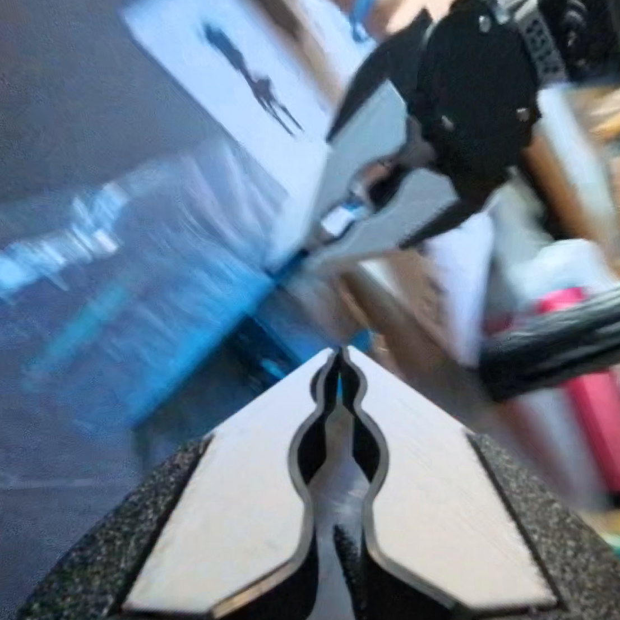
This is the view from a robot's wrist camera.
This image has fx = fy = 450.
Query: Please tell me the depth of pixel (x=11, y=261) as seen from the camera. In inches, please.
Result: 6.6
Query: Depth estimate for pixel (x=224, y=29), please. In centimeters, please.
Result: 31.3
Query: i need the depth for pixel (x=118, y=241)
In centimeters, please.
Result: 19.7
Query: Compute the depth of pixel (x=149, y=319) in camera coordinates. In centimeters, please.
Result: 18.9
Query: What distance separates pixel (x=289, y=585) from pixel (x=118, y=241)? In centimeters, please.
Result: 16.6
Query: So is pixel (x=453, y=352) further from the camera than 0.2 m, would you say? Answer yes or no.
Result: yes
